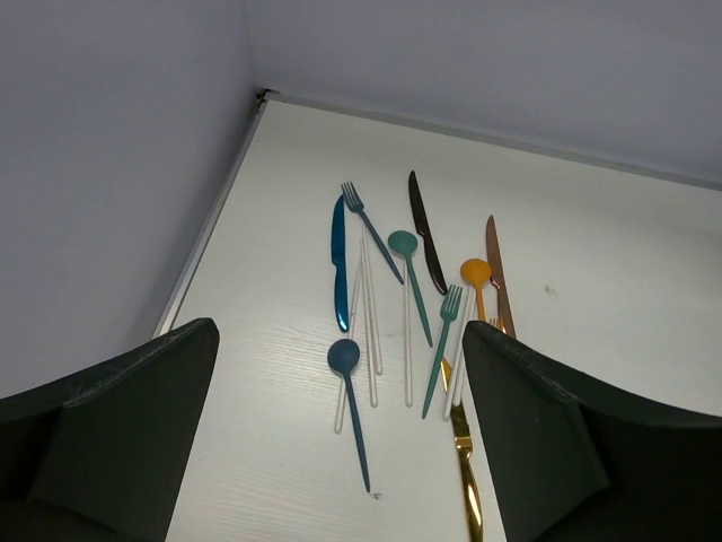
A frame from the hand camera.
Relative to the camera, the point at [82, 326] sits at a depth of 44.3 cm.
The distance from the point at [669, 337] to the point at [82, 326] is 71.2 cm.
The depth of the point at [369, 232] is 63.3 cm.
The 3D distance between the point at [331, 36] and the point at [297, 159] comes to 19.1 cm.
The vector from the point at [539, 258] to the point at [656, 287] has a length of 16.8 cm.
